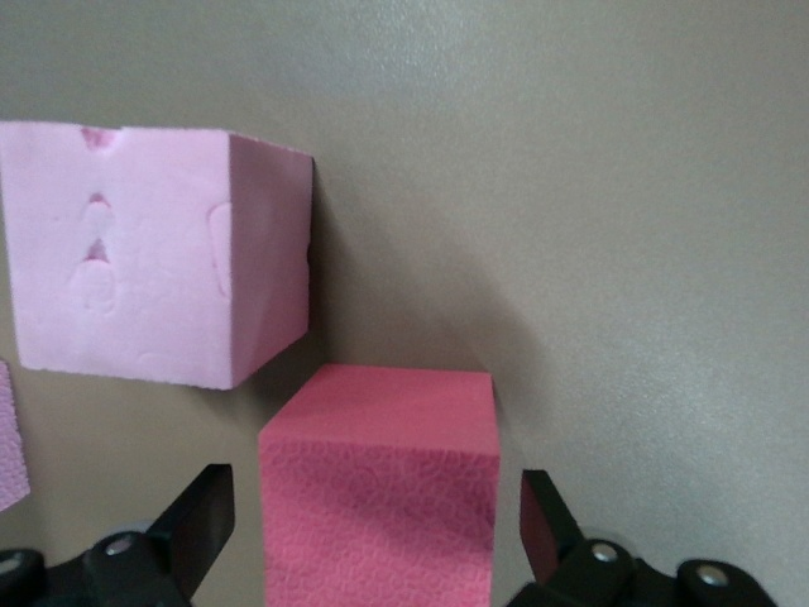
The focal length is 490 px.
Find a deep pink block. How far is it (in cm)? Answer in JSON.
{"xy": [381, 486], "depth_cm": 11.9}
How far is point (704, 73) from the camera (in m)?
0.147
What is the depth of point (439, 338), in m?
0.172
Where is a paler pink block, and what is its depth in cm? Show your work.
Location: (153, 271)
Endpoints: (147, 379), (158, 128)
Span in pixels = sqrt((158 - 147)**2 + (379 - 128)**2) = 251 px
Physical span ~ 6.1 cm
Depth = focal length * physical span / span in pixels = 490 * 6.1 / 251 = 11.9 cm
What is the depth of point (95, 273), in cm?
11.9
